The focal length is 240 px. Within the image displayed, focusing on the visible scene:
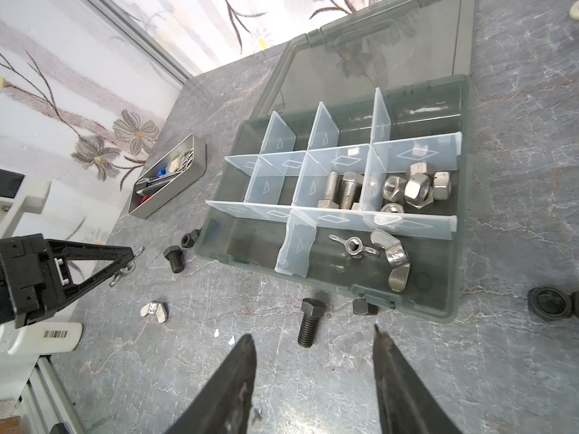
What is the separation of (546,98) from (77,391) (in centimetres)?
75.8

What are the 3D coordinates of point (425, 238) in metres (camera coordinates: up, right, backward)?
(-0.018, 0.125, -0.215)

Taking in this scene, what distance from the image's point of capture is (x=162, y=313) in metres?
0.400

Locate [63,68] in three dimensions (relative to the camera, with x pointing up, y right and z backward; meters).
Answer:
(0.306, -0.492, -0.580)

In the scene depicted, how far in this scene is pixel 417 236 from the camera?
8.59 inches

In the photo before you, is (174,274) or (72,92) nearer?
(174,274)

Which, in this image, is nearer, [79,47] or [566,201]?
[566,201]

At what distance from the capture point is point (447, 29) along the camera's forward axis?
10.91 inches

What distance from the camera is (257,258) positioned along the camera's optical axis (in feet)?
1.088

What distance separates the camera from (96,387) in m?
0.444

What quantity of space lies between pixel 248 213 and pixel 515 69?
1.074 feet

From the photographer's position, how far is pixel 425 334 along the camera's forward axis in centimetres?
19.6

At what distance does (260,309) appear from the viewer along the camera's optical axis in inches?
11.98

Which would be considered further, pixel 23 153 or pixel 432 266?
pixel 23 153

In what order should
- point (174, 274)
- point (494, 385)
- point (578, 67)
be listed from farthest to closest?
1. point (174, 274)
2. point (578, 67)
3. point (494, 385)

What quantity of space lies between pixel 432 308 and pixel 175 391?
0.331m

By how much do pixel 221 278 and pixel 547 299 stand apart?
343mm

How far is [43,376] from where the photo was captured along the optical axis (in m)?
0.556

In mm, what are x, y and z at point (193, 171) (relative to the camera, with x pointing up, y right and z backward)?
(81, -176, -477)

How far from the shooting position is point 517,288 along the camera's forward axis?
0.170 metres

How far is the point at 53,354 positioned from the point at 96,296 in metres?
0.148

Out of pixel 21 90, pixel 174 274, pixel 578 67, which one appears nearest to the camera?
pixel 578 67

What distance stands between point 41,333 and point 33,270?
36.3 cm
